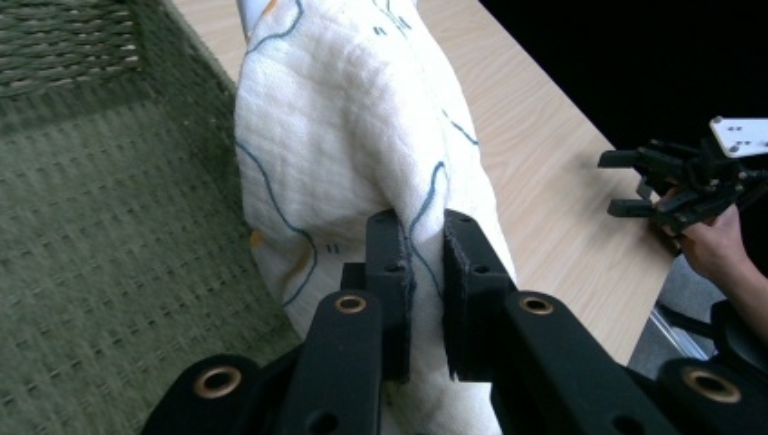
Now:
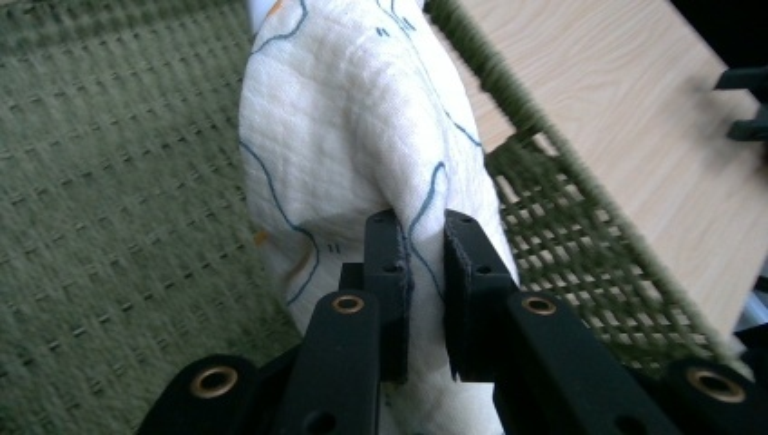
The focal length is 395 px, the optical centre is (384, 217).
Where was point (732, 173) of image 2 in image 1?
[614, 246]
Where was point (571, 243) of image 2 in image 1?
hidden
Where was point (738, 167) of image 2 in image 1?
[620, 241]
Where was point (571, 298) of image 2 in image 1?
hidden
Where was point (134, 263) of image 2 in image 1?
out of view
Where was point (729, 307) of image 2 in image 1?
hidden
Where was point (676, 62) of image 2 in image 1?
[564, 142]
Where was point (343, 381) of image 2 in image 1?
on the gripper
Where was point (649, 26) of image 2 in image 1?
[539, 109]
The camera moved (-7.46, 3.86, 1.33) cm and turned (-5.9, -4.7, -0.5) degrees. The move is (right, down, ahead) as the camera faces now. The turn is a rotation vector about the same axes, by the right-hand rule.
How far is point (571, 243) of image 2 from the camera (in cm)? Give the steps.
Same point in image 1: hidden, so can't triangulate
Depth ≈ 21.3 cm
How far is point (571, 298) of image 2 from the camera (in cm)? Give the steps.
Same point in image 1: hidden, so can't triangulate
Depth ≈ 23.2 cm
